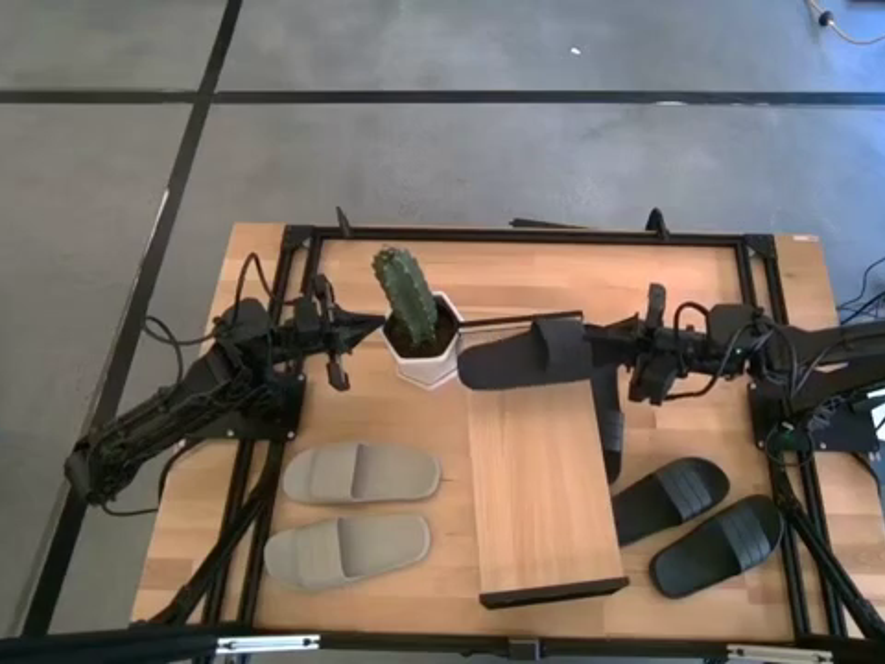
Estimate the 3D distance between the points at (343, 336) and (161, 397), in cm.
27.2
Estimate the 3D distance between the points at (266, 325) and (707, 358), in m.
0.611
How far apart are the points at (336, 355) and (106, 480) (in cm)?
36.7
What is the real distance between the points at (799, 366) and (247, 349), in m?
0.750
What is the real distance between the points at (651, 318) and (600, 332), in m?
0.096
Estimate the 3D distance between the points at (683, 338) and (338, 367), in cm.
49.2
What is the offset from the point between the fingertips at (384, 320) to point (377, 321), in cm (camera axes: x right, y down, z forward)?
-0.9, 0.3, -0.9
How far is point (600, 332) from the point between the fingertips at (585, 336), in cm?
2.2
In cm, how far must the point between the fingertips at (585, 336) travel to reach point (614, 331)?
4.2
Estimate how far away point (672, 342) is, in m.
0.784
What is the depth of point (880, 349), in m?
0.717
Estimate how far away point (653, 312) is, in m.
0.737
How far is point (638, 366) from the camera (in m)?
0.834
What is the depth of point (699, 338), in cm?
78.4
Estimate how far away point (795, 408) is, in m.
0.909
